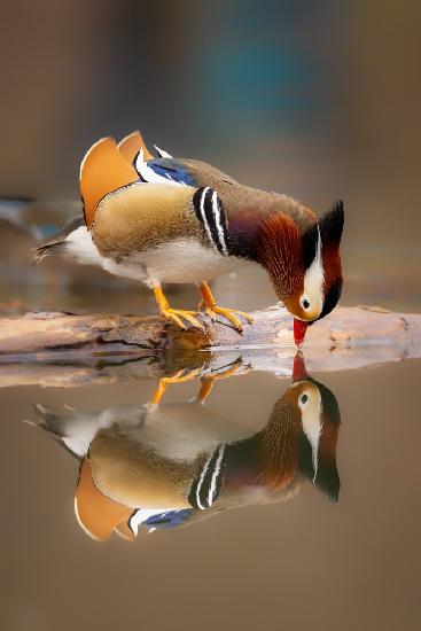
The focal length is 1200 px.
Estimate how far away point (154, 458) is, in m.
1.044
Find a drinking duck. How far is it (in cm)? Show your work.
Position in the image: (200, 233)
Edges: (80, 194), (340, 274)
Size in the image = √((340 - 80)² + (274 - 194)²) = 272 px
Real size ≈ 31.0 cm
Depth = focal length × real size / size in the image = 1200 × 31.0 / 272 = 136.8 cm
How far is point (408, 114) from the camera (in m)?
1.762
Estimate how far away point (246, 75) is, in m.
1.729
